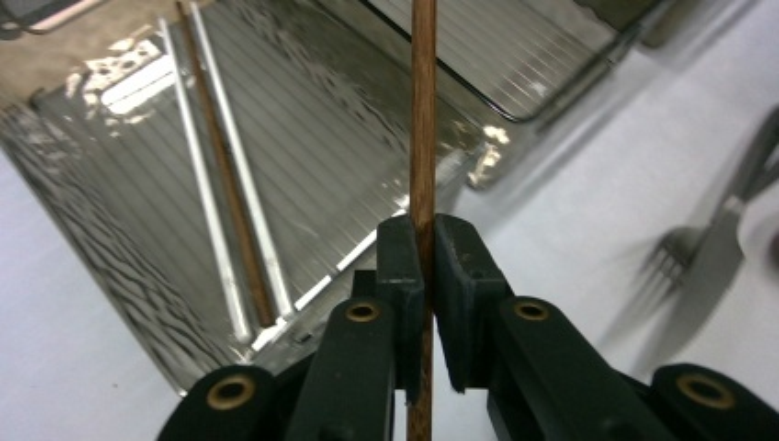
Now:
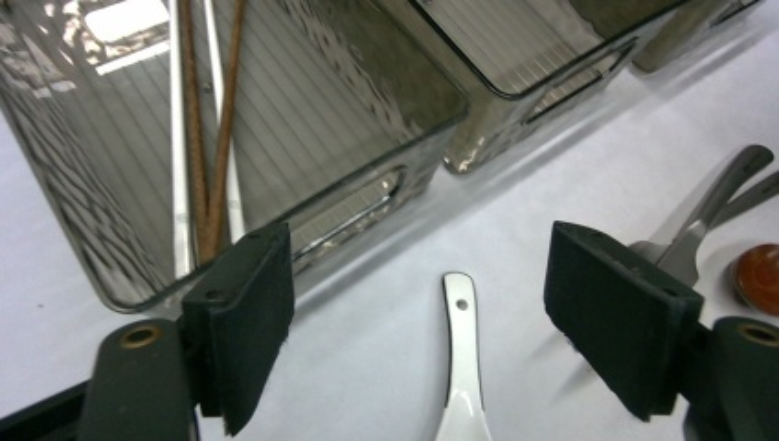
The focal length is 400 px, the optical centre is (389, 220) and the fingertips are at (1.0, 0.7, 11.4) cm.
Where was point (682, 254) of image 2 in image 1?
[722, 234]
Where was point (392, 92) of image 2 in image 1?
[403, 124]
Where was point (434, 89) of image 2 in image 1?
[449, 125]
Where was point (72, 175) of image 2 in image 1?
[124, 268]
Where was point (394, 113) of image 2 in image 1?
[407, 141]
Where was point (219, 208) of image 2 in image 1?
[258, 268]
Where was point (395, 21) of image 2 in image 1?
[398, 63]
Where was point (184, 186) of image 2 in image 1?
[225, 250]
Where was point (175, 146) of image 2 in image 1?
[208, 212]
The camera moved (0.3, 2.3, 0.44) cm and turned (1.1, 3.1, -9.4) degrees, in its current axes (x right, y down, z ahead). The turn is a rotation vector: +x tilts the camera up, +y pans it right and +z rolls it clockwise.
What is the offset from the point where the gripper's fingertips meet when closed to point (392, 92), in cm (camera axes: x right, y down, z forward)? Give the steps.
Match in image 1: (403, 124)
Lens distortion: small
With the camera's turn undone = (403, 124) rotated by (-1.1, -3.1, 9.4) degrees = (396, 134)
Disparity in y = 134 - 92 = 42 px
Pixels from centre = 134 - 220 = -86 px
Depth = (focal length * move down - pixels from centre * move ahead) / disparity = (400 * 2.3 - (-86) * 0.44) / 42 = (920 - (-37.84)) / 42 = 957.84 / 42 = 22.8 cm
Right of the camera = (x - centre x) * depth / focal length = (392 - 389) * 22.8 / 400 = 0.2 cm
Down from the camera = (y - centre y) * depth / focal length = (92 - 220) * 22.8 / 400 = -7.3 cm
Offset = (right, down, depth) - fingertips = (0.2, -7.3, 22.8) - (1.0, 0.7, 11.4) = (-0.8, -8.0, 11.4) cm
Between the fingers? no
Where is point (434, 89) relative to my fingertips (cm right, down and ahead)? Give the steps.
Match in image 1: (449, 125)
Lens distortion: small
With the camera's turn undone = (449, 125) rotated by (-1.1, -3.1, 9.4) degrees = (441, 143)
Disparity in y = 143 - 89 = 54 px
Pixels from centre = 143 - 220 = -77 px
Depth = (focal length * move down - pixels from centre * move ahead) / disparity = (400 * 2.3 - (-77) * 0.44) / 54 = (920 - (-33.88)) / 54 = 953.88 / 54 = 17.7 cm
Right of the camera = (x - centre x) * depth / focal length = (434 - 389) * 17.7 / 400 = 2.0 cm
Down from the camera = (y - centre y) * depth / focal length = (89 - 220) * 17.7 / 400 = -5.8 cm
Offset = (right, down, depth) - fingertips = (2.0, -5.8, 17.7) - (1.0, 0.7, 11.4) = (1.0, -6.5, 6.3) cm
Between the fingers? no
